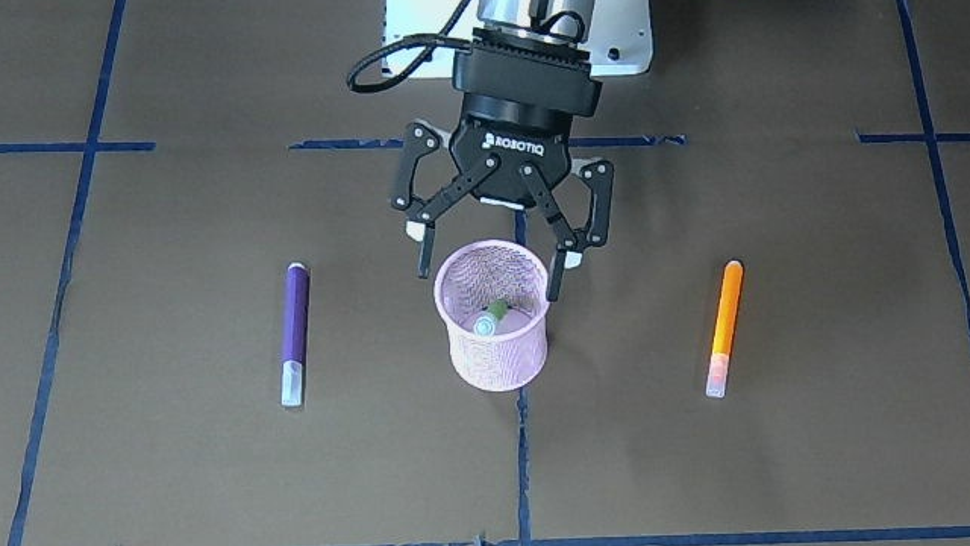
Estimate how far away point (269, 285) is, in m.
0.919
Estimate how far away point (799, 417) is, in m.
0.890
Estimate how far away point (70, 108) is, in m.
0.986
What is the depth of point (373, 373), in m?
0.888
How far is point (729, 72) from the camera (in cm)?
104.7
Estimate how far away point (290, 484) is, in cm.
84.8
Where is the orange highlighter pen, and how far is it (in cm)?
(731, 298), 92.6 cm
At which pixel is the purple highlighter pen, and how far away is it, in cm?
(296, 314), 90.4 cm
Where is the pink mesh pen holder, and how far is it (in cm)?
(494, 294), 90.6 cm
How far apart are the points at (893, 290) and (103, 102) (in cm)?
76.3
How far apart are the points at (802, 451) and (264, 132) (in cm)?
58.3
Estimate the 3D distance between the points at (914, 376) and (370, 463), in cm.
47.3
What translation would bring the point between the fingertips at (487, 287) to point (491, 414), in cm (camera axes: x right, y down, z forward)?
-1.1, 9.0, 13.7
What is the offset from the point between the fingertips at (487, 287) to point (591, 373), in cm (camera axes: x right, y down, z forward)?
7.4, 5.5, 15.0
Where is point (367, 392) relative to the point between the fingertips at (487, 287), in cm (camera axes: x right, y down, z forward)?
-11.6, 7.0, 14.1
